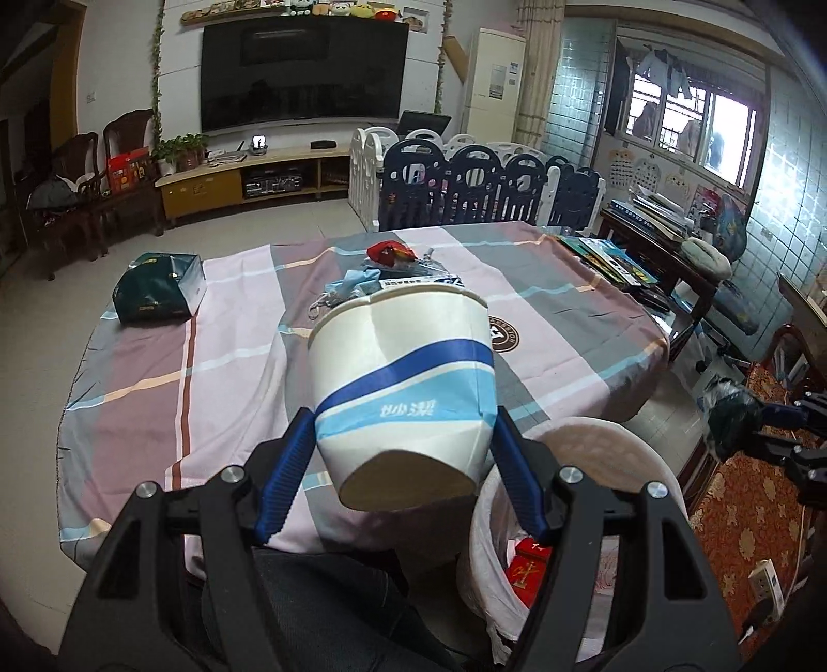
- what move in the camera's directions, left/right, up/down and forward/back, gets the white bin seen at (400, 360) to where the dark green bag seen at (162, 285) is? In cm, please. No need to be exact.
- 36 cm to the left, 8 cm up and 27 cm forward
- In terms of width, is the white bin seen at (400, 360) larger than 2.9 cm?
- yes
